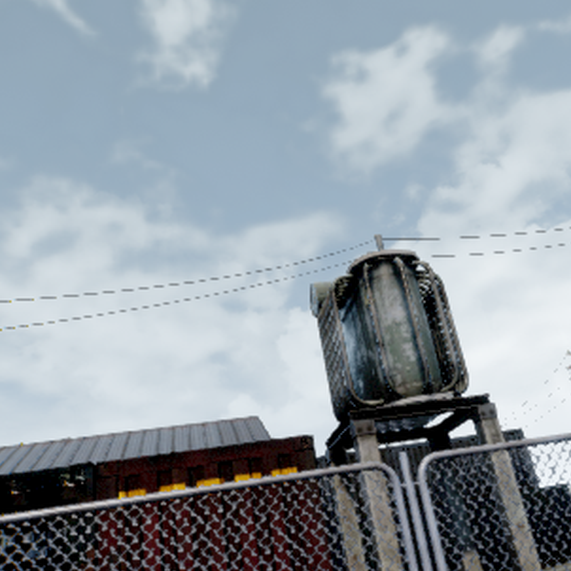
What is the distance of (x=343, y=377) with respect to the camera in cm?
1081

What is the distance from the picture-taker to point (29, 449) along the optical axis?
58467 mm

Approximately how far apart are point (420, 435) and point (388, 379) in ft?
8.86

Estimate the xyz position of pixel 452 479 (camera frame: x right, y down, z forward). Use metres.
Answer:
(3.29, 3.87, 11.35)

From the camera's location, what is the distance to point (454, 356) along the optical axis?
10.1m

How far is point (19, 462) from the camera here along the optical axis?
53.9 meters

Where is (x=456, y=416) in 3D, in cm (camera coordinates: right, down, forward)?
(328, 259, 1110)

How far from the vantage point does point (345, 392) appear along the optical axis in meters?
10.7

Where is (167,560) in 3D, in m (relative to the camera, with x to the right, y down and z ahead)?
(-1.30, 3.18, 6.82)

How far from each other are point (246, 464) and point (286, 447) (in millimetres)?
532

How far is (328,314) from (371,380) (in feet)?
5.09

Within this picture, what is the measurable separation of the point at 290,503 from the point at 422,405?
3.52 meters

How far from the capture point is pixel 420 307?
10825mm

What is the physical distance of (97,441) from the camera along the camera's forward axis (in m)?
59.1

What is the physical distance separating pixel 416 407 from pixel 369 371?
4.44ft

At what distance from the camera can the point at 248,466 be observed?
7.37 metres

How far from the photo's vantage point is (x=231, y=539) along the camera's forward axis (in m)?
6.99

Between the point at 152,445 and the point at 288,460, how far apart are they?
51765 millimetres
